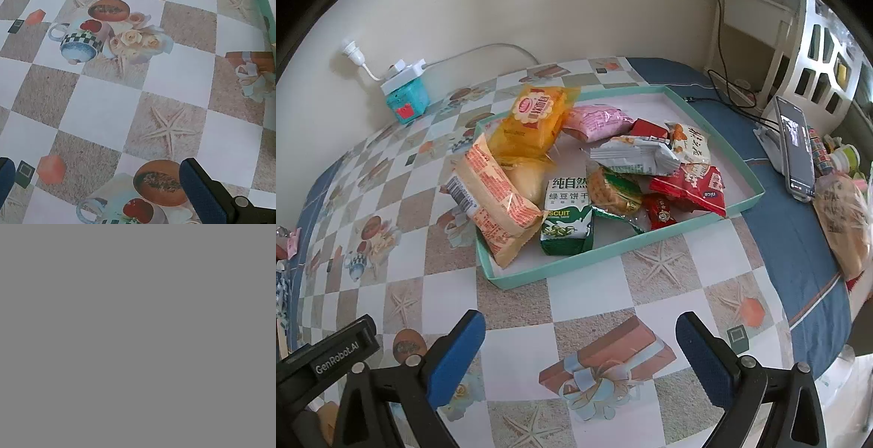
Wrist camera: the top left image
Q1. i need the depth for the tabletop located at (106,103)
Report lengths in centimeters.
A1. about 18.5 cm

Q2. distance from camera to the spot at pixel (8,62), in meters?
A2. about 0.204 m

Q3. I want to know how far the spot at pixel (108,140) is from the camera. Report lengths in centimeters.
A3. about 17.6 cm

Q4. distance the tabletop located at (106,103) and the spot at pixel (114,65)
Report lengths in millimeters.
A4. about 40 mm

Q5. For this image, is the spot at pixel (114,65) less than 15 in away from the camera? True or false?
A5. true

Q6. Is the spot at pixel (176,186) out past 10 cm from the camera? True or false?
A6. true

